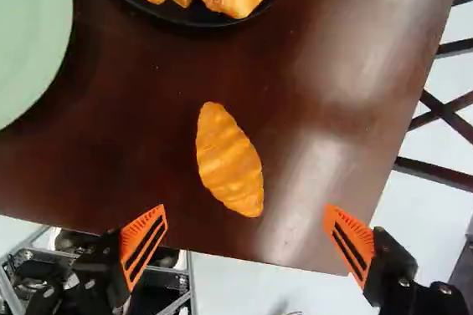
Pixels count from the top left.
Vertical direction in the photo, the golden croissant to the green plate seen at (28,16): up.
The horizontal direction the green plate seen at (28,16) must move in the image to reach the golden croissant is right.
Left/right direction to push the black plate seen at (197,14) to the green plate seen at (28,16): left.
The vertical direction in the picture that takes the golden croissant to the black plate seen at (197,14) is up.
